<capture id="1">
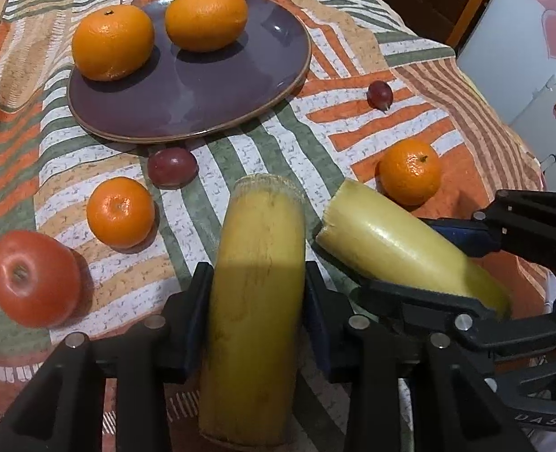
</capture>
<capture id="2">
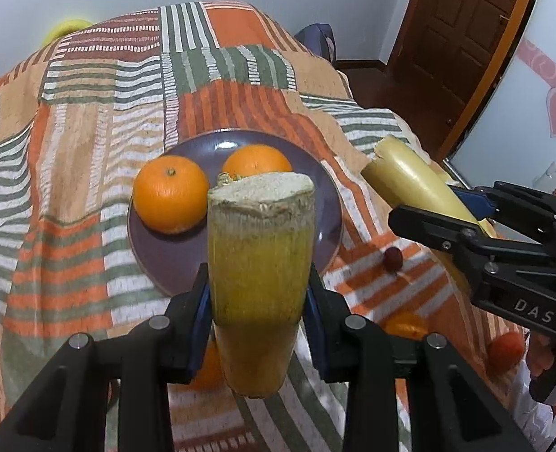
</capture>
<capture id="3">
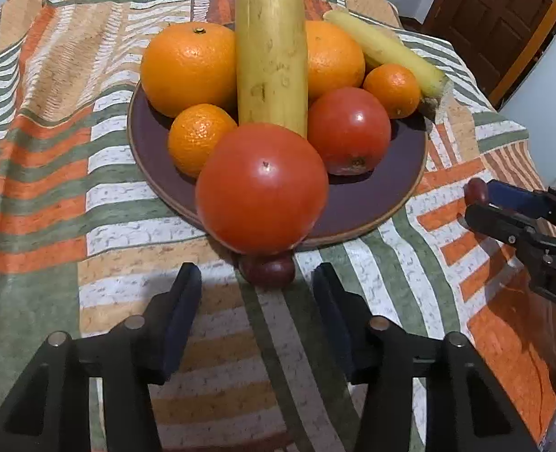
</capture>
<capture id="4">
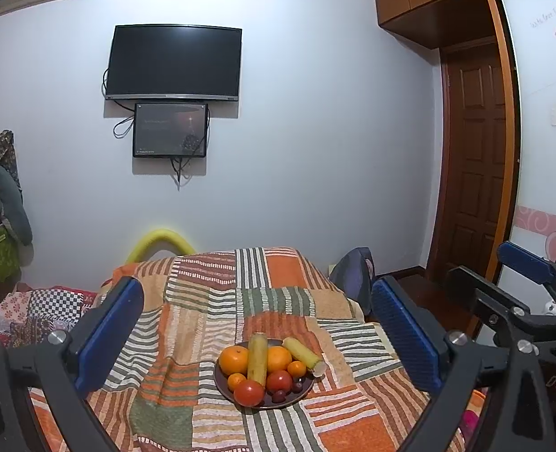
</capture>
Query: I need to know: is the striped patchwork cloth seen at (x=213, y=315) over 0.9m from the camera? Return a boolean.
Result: False
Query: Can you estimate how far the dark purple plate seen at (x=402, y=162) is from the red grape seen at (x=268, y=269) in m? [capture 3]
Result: It's about 0.105m.
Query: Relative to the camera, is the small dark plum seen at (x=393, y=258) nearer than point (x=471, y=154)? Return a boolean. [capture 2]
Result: True
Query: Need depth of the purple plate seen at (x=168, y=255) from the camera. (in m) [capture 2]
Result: It's about 0.220m away.
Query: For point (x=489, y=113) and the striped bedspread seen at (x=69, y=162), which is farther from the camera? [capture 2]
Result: Point (x=489, y=113), by depth.
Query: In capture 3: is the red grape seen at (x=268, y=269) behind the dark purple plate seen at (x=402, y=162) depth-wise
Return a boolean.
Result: False
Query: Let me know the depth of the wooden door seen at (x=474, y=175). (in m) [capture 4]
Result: The depth is 1.705m.
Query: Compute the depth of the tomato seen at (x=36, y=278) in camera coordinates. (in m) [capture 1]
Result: 0.075m or so.
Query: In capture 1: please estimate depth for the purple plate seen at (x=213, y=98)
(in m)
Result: It's roughly 0.166m from the lens.
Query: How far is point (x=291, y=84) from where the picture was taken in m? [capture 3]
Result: Maybe 0.110m.
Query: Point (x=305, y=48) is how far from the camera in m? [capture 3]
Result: Around 0.110m.
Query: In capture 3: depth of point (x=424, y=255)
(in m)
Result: About 0.137m.
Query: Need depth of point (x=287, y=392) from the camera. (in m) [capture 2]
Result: It's roughly 0.173m from the lens.
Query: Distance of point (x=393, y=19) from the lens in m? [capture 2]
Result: Approximately 1.532m.
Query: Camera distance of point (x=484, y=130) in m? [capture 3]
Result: Around 0.195m.
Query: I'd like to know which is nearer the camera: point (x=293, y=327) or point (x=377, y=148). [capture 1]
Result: Point (x=293, y=327) is in front.
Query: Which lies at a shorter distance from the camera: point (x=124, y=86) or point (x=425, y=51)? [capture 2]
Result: Point (x=124, y=86) is closest.
